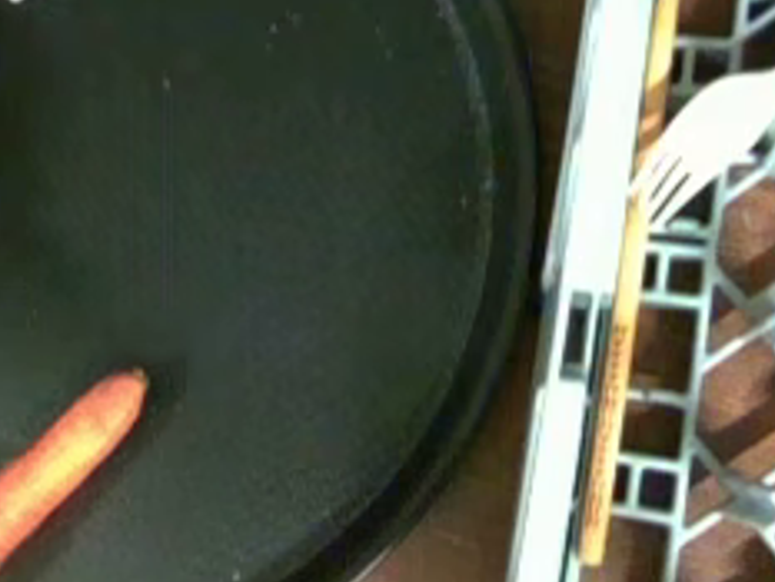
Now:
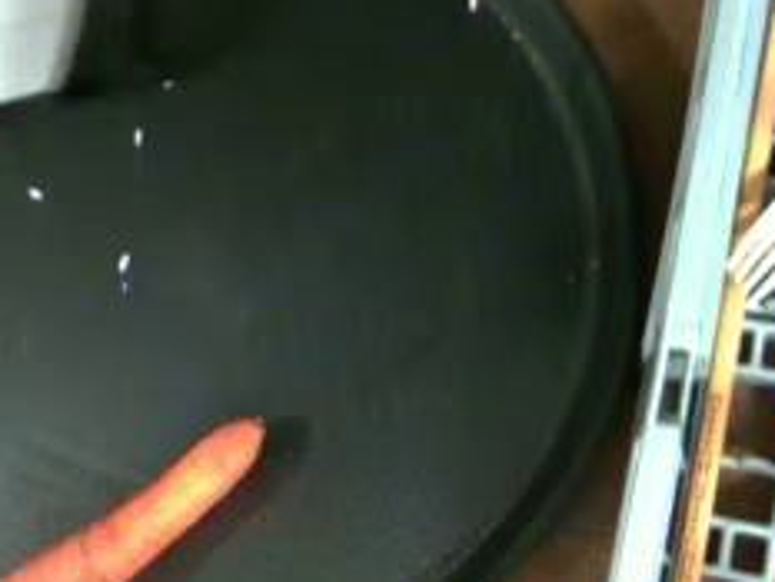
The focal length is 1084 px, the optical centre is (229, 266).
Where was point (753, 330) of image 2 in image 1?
[657, 253]
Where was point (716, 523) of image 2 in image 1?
[623, 461]
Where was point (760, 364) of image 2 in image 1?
[664, 288]
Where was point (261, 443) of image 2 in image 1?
[143, 398]
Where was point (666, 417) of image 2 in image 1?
[571, 363]
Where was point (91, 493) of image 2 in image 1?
out of view
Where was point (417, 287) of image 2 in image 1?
[302, 218]
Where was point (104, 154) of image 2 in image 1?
out of view
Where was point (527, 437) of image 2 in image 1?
[424, 375]
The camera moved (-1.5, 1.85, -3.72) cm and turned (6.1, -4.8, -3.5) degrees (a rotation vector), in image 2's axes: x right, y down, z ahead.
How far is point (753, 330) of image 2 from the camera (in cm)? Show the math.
Match in image 1: (657, 253)
Lens distortion: small
Corrected for the turn = (657, 253) rotated by (-6.1, 4.8, 3.5) degrees = (765, 401)
Disparity in y = 401 − 330 = 71 px
Pixels from centre = 401 − 266 = 135 px
Depth = (focal length × move down − pixels from centre × move ahead) ÷ disparity = (1084 × 1.85 − 135 × (-3.72)) ÷ 71 = (2005.4 − (-502.2)) ÷ 71 = 2507.6 ÷ 71 = 35.3 cm
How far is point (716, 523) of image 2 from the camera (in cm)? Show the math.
Match in image 1: (623, 461)
Lens distortion: small
Corrected for the turn = (623, 461) rotated by (-6.1, 4.8, 3.5) degrees = (724, 621)
Disparity in y = 621 − 523 = 98 px
Pixels from centre = 621 − 266 = 355 px
Depth = (focal length × move down − pixels from centre × move ahead) ÷ disparity = (1084 × 1.85 − 355 × (-3.72)) ÷ 98 = (2005.4 − (-1320.6)) ÷ 98 = 3326 ÷ 98 = 33.9 cm
